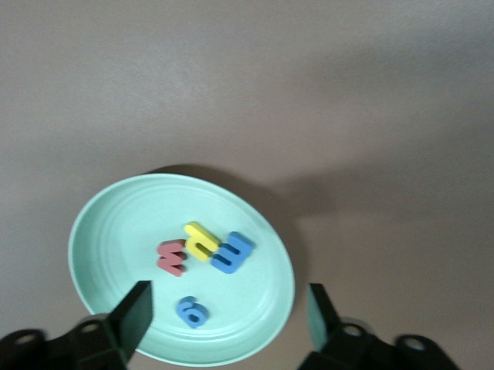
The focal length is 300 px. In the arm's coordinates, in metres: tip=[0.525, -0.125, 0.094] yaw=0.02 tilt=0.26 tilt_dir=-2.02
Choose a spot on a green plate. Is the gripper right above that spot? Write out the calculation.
Green plate: pixel (143, 211)
Going straight down, the gripper lands at: (250, 226)
Error right in the image ≈ -0.096 m
Error up in the image ≈ 0.010 m
Image right, in the arm's axes = (cos(yaw), sin(yaw)) = (cos(0.02), sin(0.02)) = (1.000, 0.020)
Image up, in the arm's axes = (-sin(yaw), cos(yaw)) = (-0.020, 1.000)
Move = error right × image right + error up × image up = -0.096 × (1.000, 0.020) + 0.010 × (-0.020, 1.000) = (-0.096, 0.008) m
Target = tip + move = (0.525, -0.125) + (-0.096, 0.008) = (0.429, -0.117) m
Length of the move = √((-0.096)² + 0.008²) = 0.096 m
Lined up (within 0.02 m)? 0.096 ≥ 0.02, so no
